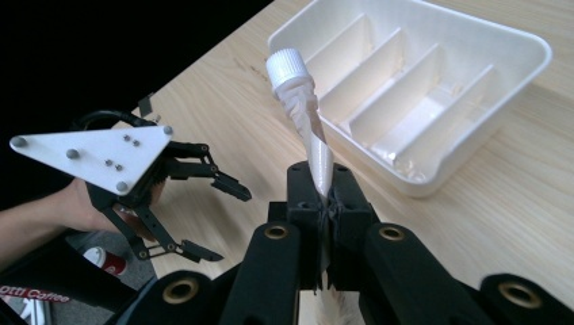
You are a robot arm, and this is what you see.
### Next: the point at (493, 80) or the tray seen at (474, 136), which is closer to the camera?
tray seen at (474, 136)

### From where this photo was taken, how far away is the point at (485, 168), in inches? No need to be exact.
11

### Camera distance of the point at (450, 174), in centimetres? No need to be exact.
27

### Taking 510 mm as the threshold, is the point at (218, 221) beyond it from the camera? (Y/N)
N

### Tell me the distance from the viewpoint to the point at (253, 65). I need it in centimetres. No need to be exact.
47

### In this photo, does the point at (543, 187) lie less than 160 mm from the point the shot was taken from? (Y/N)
N

